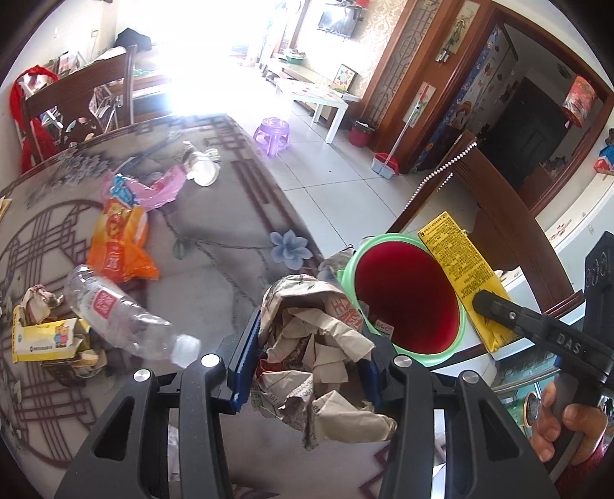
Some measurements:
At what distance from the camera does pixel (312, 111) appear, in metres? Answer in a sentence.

I'd say 2.36 m.

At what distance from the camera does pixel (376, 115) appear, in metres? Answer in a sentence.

I'd say 2.04 m.

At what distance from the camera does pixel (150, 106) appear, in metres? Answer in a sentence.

I'd say 1.25 m.

